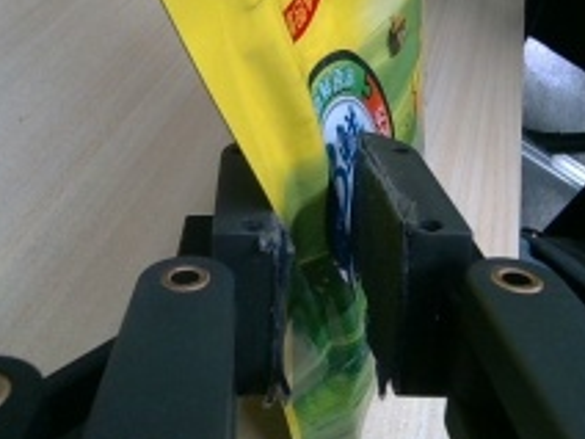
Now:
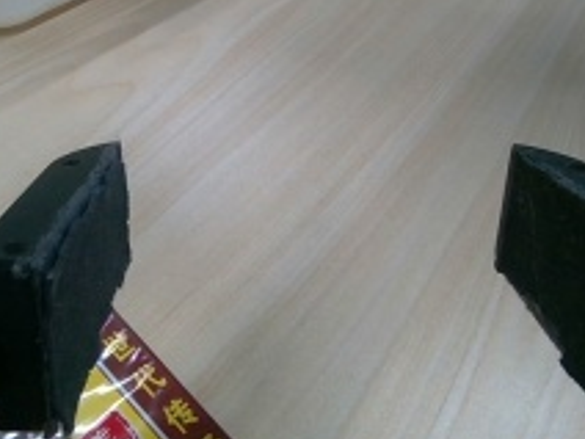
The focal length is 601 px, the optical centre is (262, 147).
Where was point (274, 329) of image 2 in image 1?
out of view
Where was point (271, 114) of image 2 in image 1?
out of view
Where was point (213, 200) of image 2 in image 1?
out of view
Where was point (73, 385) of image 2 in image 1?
on the gripper
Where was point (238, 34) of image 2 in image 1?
out of view
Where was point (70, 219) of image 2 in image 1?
on the gripper
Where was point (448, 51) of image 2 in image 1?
out of view
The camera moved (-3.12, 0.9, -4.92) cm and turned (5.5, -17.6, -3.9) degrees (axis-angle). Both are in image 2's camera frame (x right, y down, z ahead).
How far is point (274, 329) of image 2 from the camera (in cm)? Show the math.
Same point in image 1: out of view, so can't triangulate
Estimated depth ≈ 18.0 cm
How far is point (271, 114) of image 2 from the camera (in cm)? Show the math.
Same point in image 1: out of view, so can't triangulate
Estimated depth ≈ 23.8 cm
